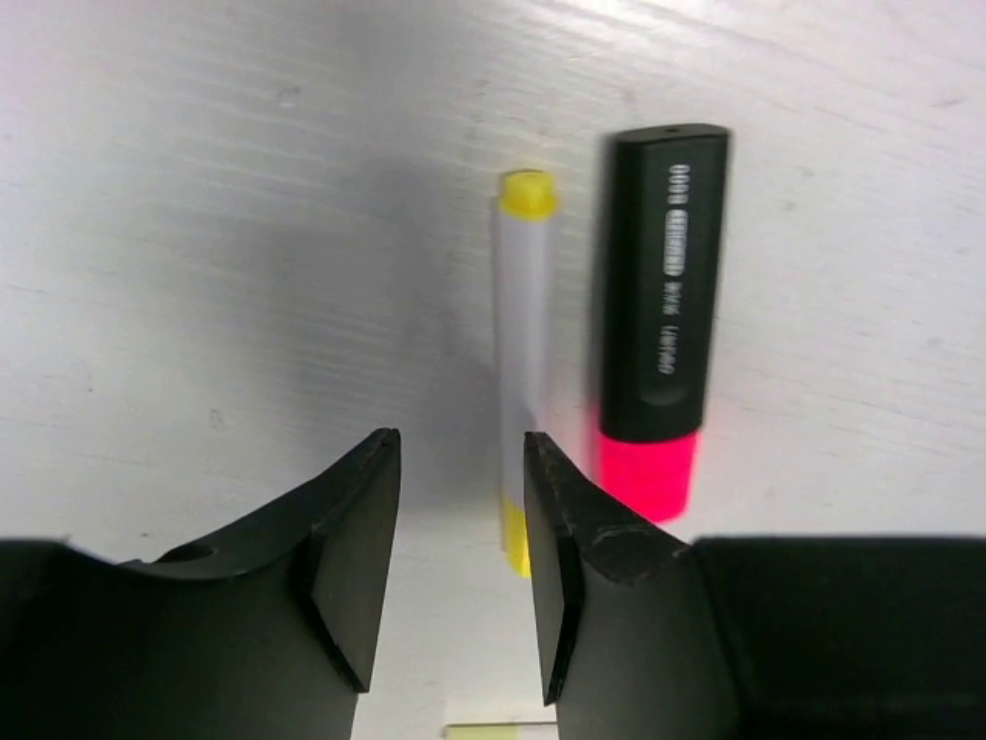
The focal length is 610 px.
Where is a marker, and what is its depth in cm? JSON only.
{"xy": [666, 188], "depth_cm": 12.0}
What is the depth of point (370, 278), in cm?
13.8
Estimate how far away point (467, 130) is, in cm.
12.2
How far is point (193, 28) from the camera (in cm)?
10.8
